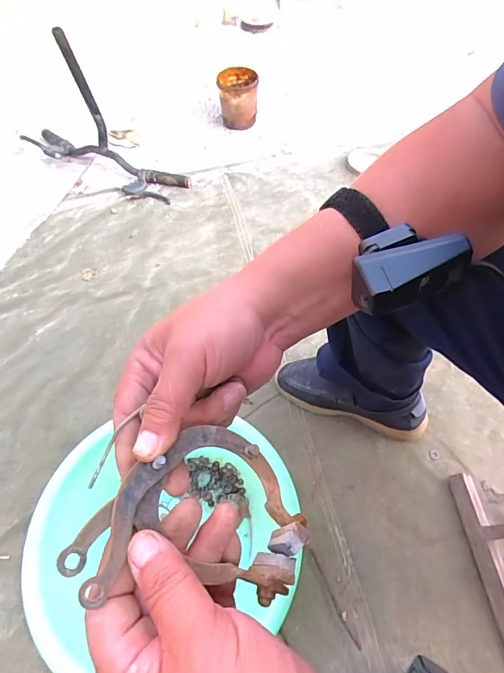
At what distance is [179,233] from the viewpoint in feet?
3.26

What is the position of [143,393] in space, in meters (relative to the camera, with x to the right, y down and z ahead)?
(-0.067, 0.035, 0.251)

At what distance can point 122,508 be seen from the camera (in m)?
0.21

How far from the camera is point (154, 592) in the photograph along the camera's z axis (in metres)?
0.18

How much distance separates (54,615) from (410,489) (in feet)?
1.73

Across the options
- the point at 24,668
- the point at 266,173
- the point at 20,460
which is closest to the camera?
the point at 24,668

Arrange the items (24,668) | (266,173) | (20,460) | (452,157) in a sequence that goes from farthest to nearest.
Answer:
(266,173), (20,460), (24,668), (452,157)

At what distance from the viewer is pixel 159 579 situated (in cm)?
18.7

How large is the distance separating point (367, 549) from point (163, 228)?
0.81 metres

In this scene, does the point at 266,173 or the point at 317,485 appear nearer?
the point at 317,485

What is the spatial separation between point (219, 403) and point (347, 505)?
1.623ft

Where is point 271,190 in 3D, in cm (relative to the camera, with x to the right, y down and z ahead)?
(5.0, -37.9, 105.3)

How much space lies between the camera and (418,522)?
64.0cm

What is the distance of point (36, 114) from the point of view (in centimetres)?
113.7

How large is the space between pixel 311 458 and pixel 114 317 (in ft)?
1.62

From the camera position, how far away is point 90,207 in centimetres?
104.6

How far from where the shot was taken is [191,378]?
226mm

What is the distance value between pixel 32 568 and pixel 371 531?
0.48 m

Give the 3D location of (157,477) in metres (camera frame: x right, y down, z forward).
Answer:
(-0.053, 0.078, 0.225)

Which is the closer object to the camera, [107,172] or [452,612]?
[452,612]

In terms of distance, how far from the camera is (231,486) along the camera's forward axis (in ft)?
2.19

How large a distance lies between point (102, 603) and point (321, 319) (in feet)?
0.66

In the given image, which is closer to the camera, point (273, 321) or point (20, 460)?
point (273, 321)
